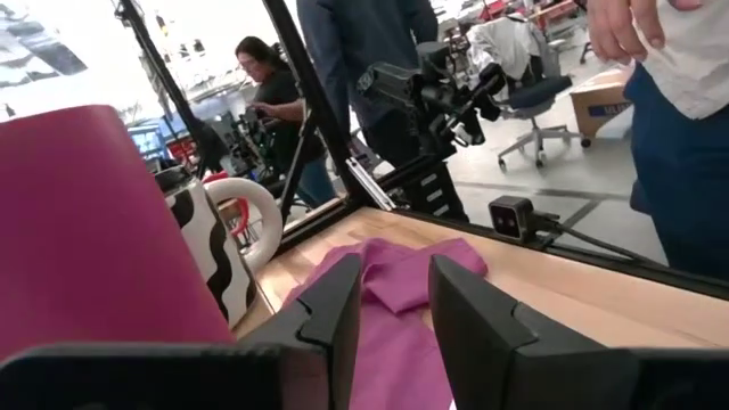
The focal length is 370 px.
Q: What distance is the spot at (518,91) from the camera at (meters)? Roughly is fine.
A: 2.86
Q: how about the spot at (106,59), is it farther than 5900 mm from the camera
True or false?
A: False
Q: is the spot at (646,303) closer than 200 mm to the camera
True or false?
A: False
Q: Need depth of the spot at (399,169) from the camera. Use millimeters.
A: 899
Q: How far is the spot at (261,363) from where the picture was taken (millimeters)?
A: 35
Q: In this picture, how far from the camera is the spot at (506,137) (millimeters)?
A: 3728
